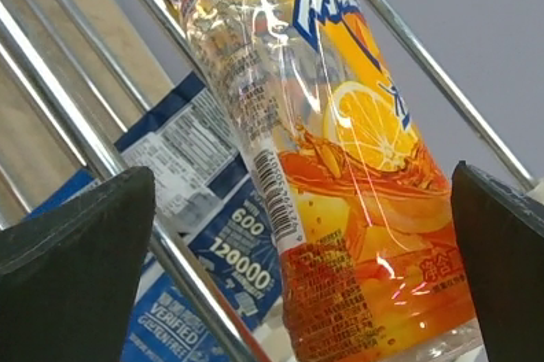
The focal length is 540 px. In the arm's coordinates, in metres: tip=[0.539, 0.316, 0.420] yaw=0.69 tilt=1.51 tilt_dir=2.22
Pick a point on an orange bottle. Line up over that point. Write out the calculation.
Orange bottle: at (323, 172)
Spot straight below the gripper: (291, 184)
Offset right in the image ≈ 0.006 m
Offset up in the image ≈ 0.003 m
Image right, in the arm's axes = (cos(yaw), sin(yaw)) = (cos(0.69), sin(0.69)) = (0.771, 0.637)
Image up, in the arm's axes = (-sin(yaw), cos(yaw)) = (-0.637, 0.771)
Move = offset right × image right + offset up × image up = 0.006 × (0.771, 0.637) + 0.003 × (-0.637, 0.771) = (0.003, 0.006) m
Target = tip + move = (0.539, 0.316) + (0.003, 0.006) = (0.542, 0.322) m
Distance to move = √(0.003² + 0.006²) = 0.007 m
Lined up to begin with (within 0.02 m)? 0.007 < 0.02, so yes
